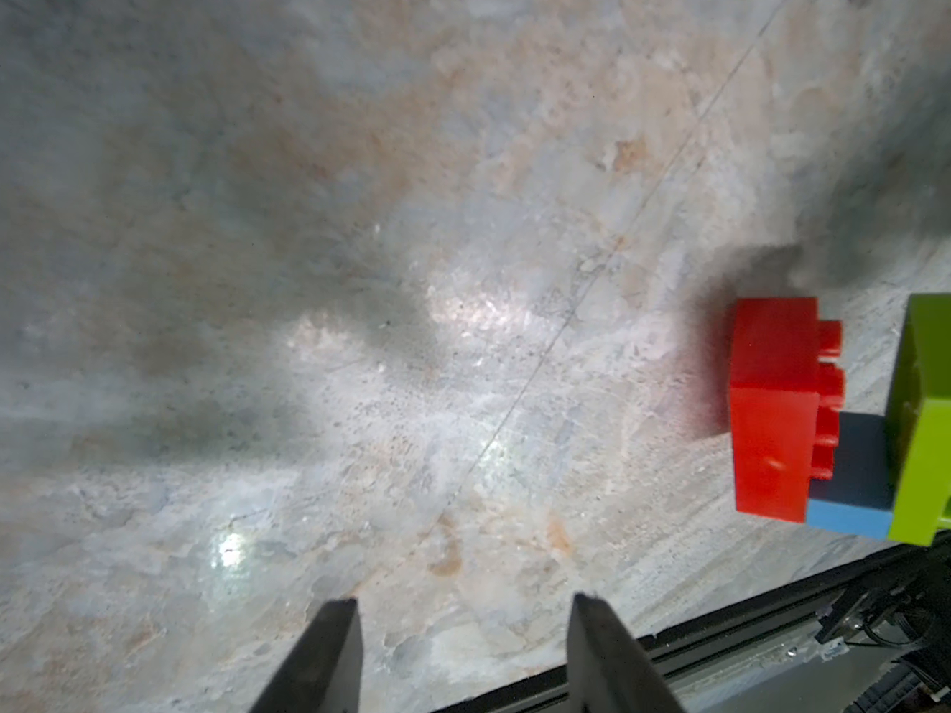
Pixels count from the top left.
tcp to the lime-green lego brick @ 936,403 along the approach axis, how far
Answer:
Around 34 mm.
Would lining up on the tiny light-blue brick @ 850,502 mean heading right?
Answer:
Yes.
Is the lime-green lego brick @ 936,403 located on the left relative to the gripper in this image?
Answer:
No.
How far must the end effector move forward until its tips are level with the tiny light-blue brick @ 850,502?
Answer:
Around 46 mm.
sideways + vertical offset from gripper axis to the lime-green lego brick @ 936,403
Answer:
Right 113 mm, up 25 mm.
